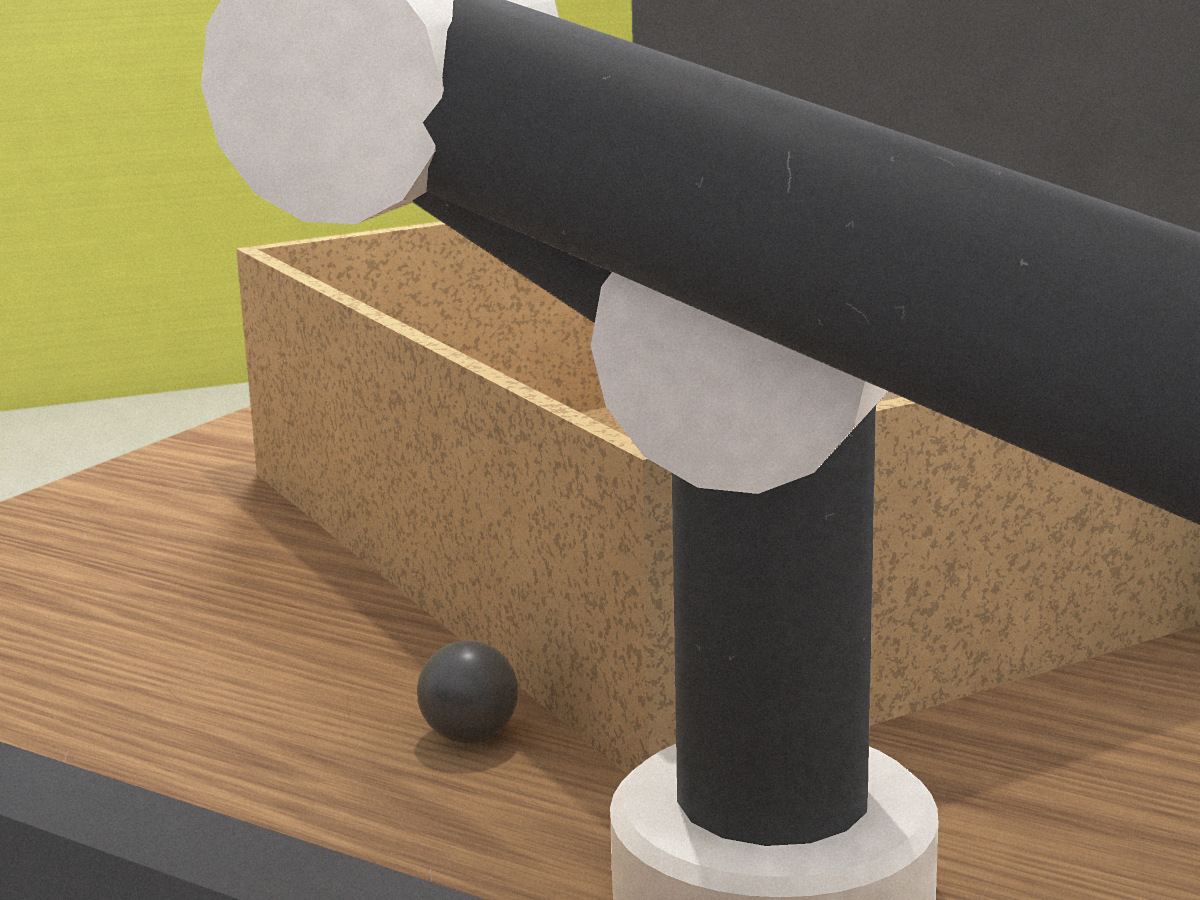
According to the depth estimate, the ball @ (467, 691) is 0.646 m from the camera.
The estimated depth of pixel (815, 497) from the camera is 0.493 m.
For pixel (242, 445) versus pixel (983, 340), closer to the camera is pixel (983, 340).
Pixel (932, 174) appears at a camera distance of 0.408 m.
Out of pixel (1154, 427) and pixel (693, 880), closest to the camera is pixel (1154, 427).
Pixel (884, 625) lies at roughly 0.660 m from the camera.
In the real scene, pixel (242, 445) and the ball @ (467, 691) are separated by 0.400 m, point to point.
